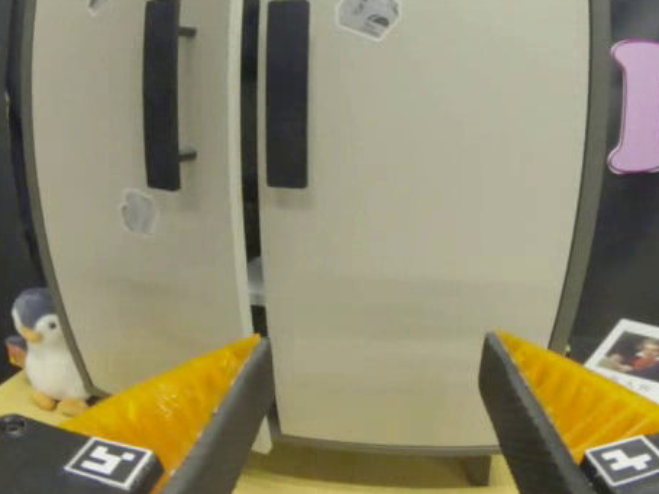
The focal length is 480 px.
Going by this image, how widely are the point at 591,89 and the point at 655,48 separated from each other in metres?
0.558

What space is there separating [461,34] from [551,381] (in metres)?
0.269

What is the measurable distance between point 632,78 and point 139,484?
88.0cm

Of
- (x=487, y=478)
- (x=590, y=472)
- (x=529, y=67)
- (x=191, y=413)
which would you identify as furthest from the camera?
(x=487, y=478)

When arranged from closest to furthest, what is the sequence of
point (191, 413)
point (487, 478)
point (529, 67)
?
point (191, 413) < point (529, 67) < point (487, 478)

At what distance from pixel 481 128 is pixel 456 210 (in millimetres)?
70

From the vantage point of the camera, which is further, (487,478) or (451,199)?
(487,478)

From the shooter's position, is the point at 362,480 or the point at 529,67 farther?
the point at 362,480

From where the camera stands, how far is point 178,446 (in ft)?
0.321

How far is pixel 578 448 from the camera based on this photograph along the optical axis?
3.41 inches

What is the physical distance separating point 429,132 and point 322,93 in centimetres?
8.3

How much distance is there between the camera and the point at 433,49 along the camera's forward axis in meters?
0.288

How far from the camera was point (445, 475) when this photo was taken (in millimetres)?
567

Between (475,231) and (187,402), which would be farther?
(475,231)

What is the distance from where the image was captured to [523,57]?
0.917 ft

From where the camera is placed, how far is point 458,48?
285 millimetres

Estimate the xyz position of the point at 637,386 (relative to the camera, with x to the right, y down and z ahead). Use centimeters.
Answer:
(41.1, 24.3, 51.6)

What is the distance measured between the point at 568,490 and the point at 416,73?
296 mm

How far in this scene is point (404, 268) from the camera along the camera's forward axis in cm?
35.2

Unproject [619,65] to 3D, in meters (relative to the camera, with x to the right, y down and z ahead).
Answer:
(0.506, -0.337, 0.636)

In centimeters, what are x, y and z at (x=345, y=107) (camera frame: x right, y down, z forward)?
(1.1, -11.0, 31.4)

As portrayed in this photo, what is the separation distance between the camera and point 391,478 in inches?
22.46

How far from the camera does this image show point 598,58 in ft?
0.892
